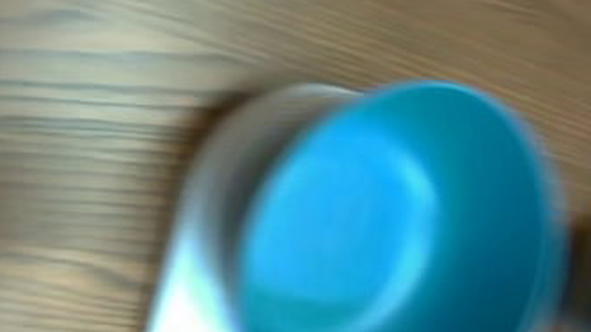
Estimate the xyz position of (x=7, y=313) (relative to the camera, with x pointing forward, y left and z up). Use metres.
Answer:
(0.267, 0.144, -0.074)

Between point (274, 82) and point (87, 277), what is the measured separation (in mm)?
148

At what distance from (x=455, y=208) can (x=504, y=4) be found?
0.519 ft

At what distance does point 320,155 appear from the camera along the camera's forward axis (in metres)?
0.30

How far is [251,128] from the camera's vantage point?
0.29m

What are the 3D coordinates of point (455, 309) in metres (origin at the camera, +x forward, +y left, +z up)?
(0.322, -0.083, -0.077)

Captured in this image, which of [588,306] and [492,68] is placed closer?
[492,68]

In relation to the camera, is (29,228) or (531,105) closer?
(29,228)

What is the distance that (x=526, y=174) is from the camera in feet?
0.95

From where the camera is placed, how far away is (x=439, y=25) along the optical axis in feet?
1.25

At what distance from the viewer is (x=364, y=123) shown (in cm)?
29.9

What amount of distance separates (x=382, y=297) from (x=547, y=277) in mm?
82

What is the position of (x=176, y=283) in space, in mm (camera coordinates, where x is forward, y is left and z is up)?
(288, 61, -60)

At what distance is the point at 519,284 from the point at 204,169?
0.546ft

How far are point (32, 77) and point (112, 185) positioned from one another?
0.07 metres

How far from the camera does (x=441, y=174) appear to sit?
32.1 cm

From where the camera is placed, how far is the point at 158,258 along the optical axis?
0.30 meters

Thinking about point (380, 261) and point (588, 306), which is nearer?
point (380, 261)

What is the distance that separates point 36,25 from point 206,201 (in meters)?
0.12

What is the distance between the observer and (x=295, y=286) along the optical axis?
0.31 meters

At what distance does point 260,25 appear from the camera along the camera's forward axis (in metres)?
0.32

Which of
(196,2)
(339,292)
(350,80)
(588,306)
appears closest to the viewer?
(196,2)

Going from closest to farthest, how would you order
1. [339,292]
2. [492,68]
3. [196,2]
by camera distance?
[196,2]
[339,292]
[492,68]
